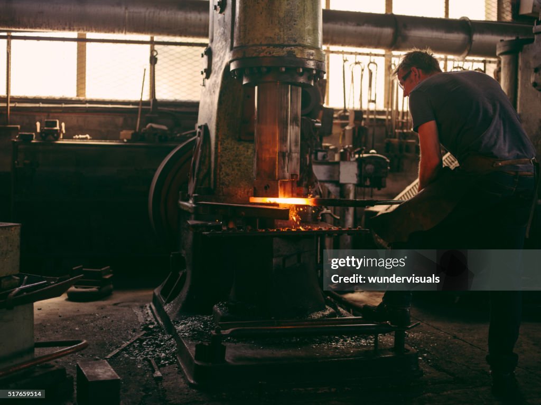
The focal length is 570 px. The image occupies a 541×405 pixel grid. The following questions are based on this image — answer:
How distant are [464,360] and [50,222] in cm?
403

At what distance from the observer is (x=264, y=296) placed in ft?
9.93

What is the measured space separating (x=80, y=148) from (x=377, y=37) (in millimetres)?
3199

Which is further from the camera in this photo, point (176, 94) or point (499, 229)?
point (176, 94)

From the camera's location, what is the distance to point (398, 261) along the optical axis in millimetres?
2527

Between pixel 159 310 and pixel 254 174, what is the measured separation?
1.42 meters

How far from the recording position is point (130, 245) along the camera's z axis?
5547mm

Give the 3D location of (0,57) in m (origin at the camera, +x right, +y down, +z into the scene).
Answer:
(-3.01, -1.62, 6.32)

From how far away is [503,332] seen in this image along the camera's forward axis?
92.2 inches

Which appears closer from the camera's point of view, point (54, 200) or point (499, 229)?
point (499, 229)

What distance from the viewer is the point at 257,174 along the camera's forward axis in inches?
106

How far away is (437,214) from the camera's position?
2355mm

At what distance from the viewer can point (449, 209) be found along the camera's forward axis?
7.63 feet

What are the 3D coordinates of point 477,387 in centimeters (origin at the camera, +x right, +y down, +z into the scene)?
(91, 81, 248)

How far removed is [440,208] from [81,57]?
5286 mm

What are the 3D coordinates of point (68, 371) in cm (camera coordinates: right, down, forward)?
(-94, 79, 263)

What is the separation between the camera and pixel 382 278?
4938 mm

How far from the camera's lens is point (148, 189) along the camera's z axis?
5539 mm

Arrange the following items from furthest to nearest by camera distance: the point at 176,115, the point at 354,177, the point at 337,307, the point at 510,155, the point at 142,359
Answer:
the point at 176,115, the point at 354,177, the point at 337,307, the point at 142,359, the point at 510,155

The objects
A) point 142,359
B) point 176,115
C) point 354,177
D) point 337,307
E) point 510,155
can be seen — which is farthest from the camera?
point 176,115

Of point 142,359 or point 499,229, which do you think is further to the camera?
point 142,359

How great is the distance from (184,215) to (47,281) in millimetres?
1357

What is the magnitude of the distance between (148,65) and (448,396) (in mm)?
5335
